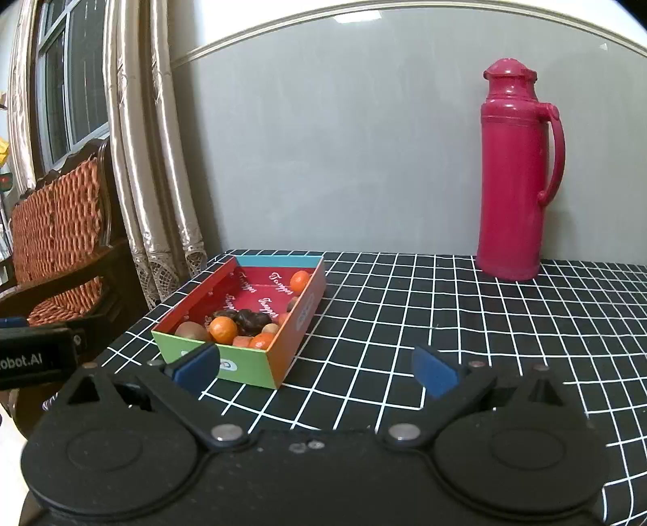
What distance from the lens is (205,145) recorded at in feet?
2.269

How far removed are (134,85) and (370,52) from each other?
0.556 metres

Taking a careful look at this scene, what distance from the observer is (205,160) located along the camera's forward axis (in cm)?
71.2

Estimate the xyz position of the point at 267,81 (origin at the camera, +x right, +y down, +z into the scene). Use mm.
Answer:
(-112, -434, 568)

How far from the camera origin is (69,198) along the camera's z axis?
76.6cm

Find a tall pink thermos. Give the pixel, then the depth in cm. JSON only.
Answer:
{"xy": [514, 174], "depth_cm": 38.2}

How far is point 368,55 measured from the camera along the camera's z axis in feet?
1.568

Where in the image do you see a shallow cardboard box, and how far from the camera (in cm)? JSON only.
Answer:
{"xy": [291, 335], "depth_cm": 34.4}

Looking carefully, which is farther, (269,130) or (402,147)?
(269,130)

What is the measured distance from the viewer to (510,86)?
0.332 m

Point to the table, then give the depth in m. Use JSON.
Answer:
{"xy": [444, 323], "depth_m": 0.379}

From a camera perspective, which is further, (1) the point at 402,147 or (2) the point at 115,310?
(2) the point at 115,310

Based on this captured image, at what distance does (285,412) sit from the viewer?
0.917 ft

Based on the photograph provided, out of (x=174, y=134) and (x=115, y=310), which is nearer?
(x=174, y=134)

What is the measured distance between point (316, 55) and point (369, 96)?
14.9 cm

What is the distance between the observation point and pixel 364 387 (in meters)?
0.300

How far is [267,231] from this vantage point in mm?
737

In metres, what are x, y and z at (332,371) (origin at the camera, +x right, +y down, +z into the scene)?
(0.017, 0.110, 0.329)

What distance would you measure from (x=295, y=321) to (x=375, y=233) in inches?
13.94

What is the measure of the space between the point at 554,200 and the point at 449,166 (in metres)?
0.242
